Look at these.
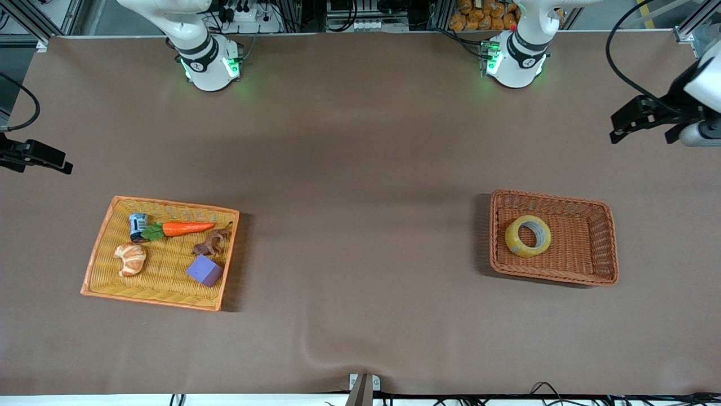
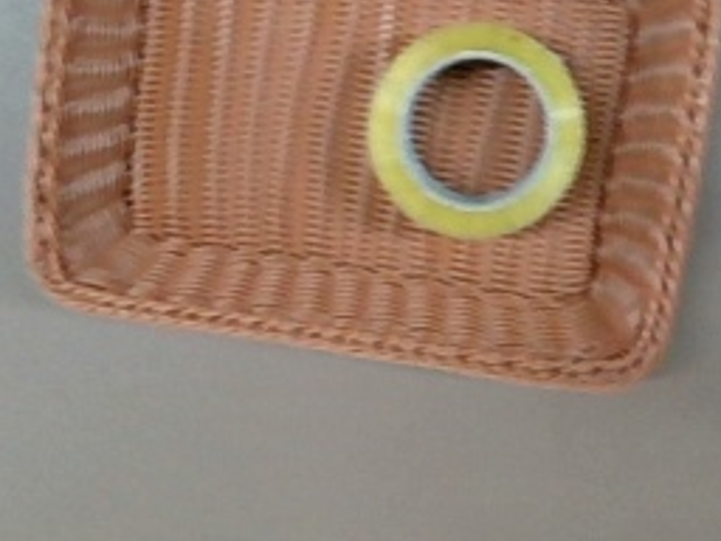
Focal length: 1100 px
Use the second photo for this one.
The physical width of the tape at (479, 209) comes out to 11.5cm.
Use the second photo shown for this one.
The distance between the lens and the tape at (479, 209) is 58.0cm.
